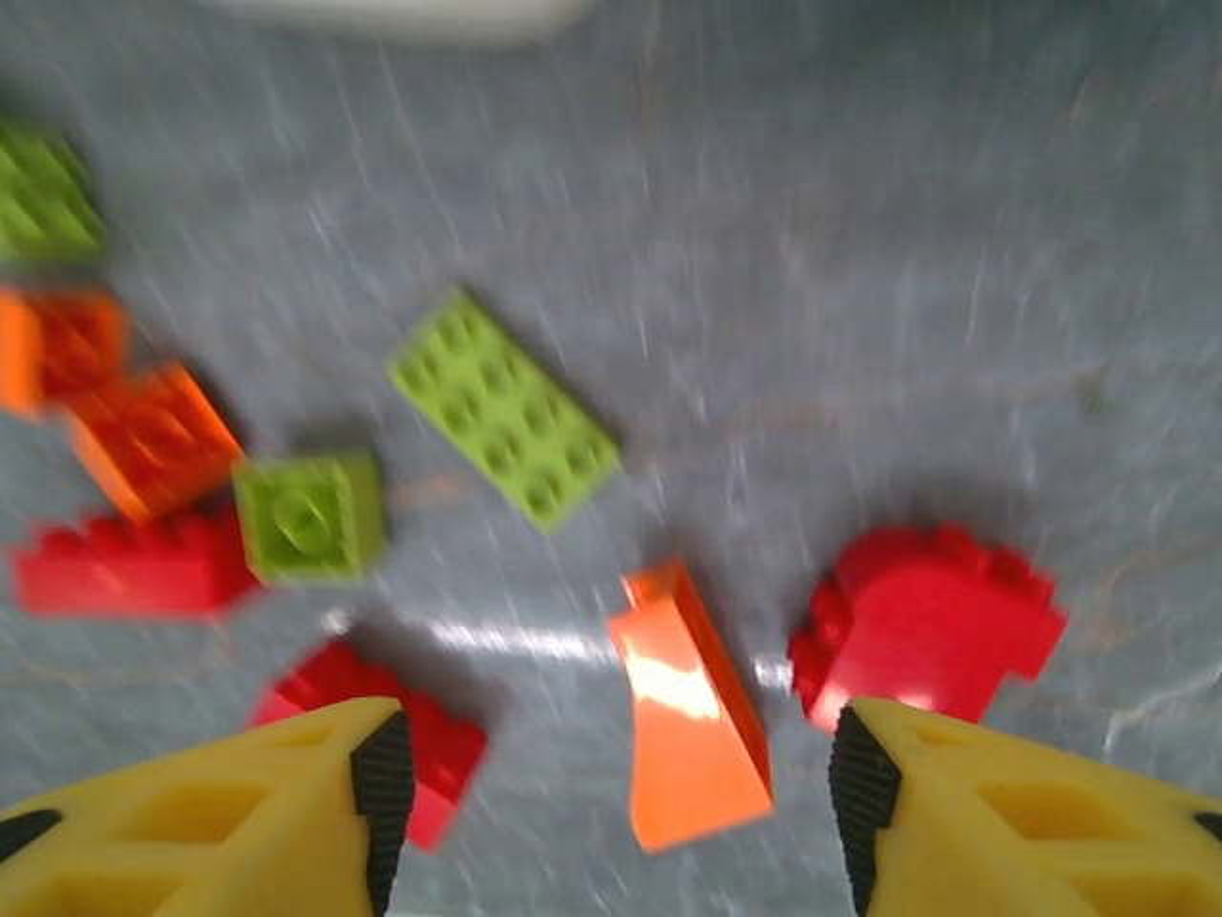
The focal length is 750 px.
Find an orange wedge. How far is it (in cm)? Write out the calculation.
Location: (688, 717)
Edge pixels: (674, 560), (705, 835)
Span in pixels = √((705 - 674)² + (835 - 560)²) = 277 px
Real span ≈ 7.3 cm
Distance from the camera = focal length · real span / span in pixels = 750 · 7.3 / 277 = 19.8 cm
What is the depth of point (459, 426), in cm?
20.8
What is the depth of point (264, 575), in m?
0.21
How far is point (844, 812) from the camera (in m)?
0.09
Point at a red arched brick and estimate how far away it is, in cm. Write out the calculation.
Location: (927, 631)
Edge pixels: (793, 633), (1064, 615)
Span in pixels = √((1064 - 793)² + (633 - 615)²) = 272 px
Real span ≈ 6.8 cm
Distance from the camera = focal length · real span / span in pixels = 750 · 6.8 / 272 = 18.8 cm
